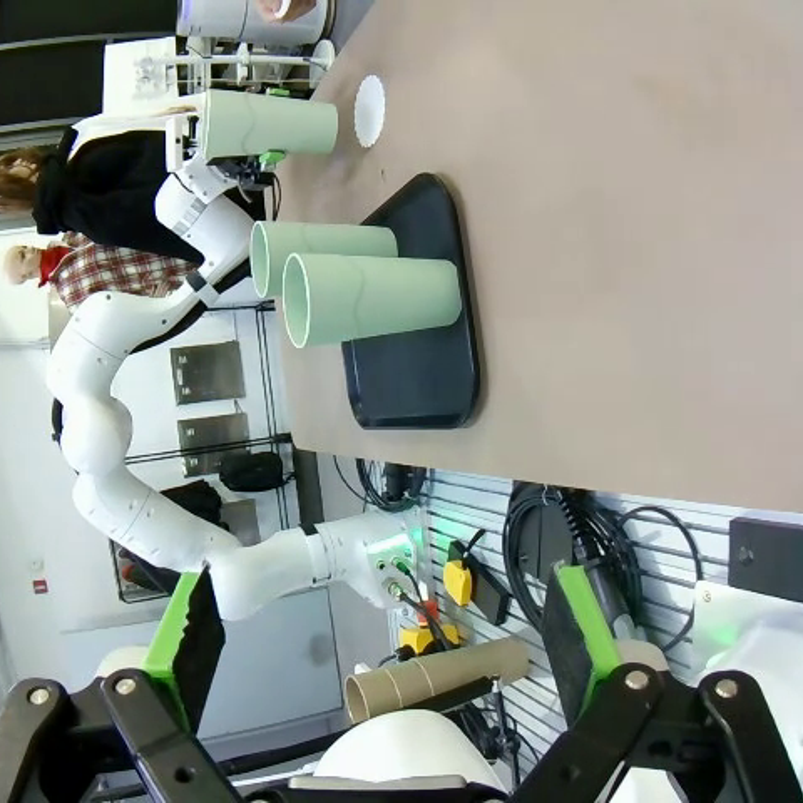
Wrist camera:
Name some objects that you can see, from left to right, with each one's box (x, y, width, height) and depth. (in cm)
- black tray: [343, 174, 137, 254], 67.2 cm
- brown cardboard tube: [345, 637, 184, 87], 71.6 cm
- white round lid: [355, 75, 30, 72], 69.2 cm

